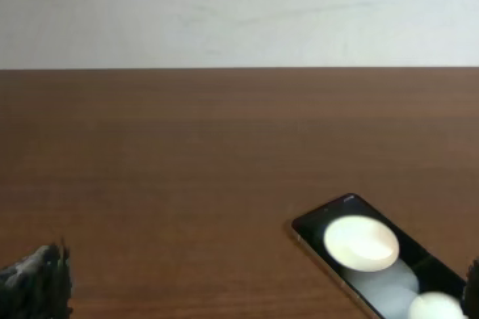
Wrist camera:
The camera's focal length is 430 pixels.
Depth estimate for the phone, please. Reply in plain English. The phone is at a depth of 30.0 centimeters.
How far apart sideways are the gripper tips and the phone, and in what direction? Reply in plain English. With respect to the gripper tips, the lateral displacement of the phone is 8.7 centimeters right.
